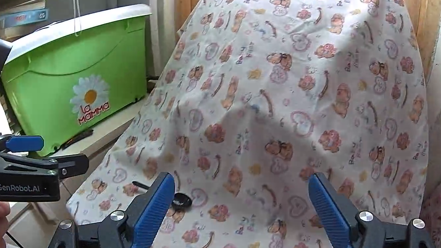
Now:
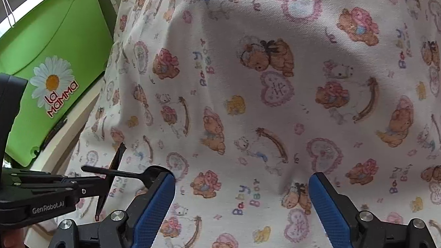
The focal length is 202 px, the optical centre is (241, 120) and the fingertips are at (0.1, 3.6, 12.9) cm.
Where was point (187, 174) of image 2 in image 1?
[206, 204]
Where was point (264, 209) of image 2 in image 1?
[256, 232]
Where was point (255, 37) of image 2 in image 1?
[276, 138]
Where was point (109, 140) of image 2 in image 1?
[141, 165]
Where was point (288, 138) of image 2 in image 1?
[279, 193]
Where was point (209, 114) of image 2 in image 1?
[235, 170]
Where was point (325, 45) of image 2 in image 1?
[309, 150]
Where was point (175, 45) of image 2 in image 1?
[226, 125]
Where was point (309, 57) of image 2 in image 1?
[300, 154]
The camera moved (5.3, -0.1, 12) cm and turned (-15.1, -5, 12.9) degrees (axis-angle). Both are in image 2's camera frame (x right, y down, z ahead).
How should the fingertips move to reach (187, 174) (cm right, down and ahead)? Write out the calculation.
Same point in image 1: (206, 204)
Lens distortion: small
With the camera's turn undone = (206, 204) rotated by (15.1, 5, -12.9) degrees = (238, 150)
Parallax in x = 238 − 187 = 51 px
Pixels from centre = 238 − 241 = -3 px
Depth = (focal length × move right − pixels from centre × move ahead) / parallax = (202 × 5.3 − (-3) × 12) / 51 = (1070.6 − (-36)) / 51 = 1106.6 / 51 = 21.7 cm
Right of the camera ≈ -6.2 cm
Down from the camera ≈ 6.2 cm
From the fingertips = (right, down, depth) − fingertips = (-6.2, 6.2, 21.7) − (0.1, 3.6, 12.9) = (-6.3, 2.6, 8.8) cm
Would closing now pinch that exact spot? no
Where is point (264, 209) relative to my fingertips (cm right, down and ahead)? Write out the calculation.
Same point in image 1: (256, 232)
Lens distortion: too large to triangulate
Depth by eye ≈ 17.4 cm
Right of the camera ≈ 2.1 cm
Down from the camera ≈ 8.2 cm
From the fingertips = (right, down, depth) − fingertips = (2.1, 8.2, 17.4) − (0.1, 3.6, 12.9) = (2.0, 4.6, 4.5) cm
Would closing now pinch that exact spot? no
